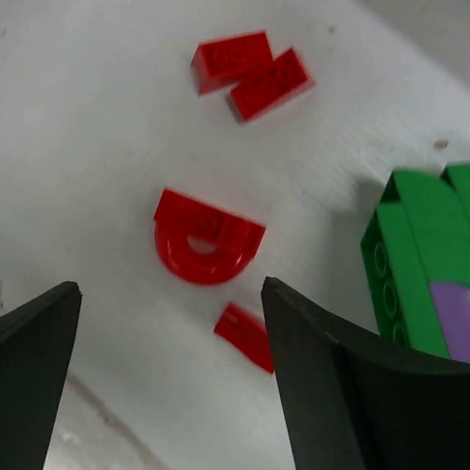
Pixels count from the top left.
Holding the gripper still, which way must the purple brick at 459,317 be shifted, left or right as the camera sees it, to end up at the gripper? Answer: Left.
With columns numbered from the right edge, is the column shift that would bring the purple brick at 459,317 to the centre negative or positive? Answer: Positive.
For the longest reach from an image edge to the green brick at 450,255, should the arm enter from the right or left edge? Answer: Left.
